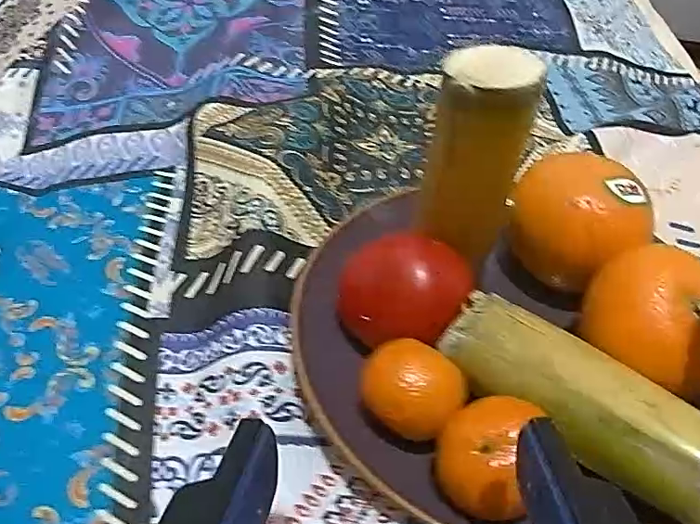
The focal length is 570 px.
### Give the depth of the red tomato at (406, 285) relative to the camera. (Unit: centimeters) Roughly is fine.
around 19 cm

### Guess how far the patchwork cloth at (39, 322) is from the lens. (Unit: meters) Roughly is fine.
around 0.21 m

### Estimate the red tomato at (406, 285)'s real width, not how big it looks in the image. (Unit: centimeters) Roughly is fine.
around 4 cm

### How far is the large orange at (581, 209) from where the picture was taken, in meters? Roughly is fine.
around 0.22 m

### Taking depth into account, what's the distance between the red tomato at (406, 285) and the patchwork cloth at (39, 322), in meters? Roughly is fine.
around 0.16 m

